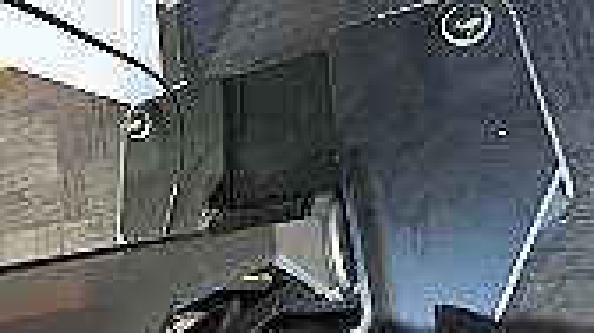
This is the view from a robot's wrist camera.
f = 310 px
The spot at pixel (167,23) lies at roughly 30.7 inches from the camera.
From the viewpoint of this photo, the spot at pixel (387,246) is 14.8 inches away.
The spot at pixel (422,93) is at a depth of 15.7 inches.
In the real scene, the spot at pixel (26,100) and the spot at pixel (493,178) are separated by 49.1 inches, point to point.
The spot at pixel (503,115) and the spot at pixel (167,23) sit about 30.1 inches from each other.
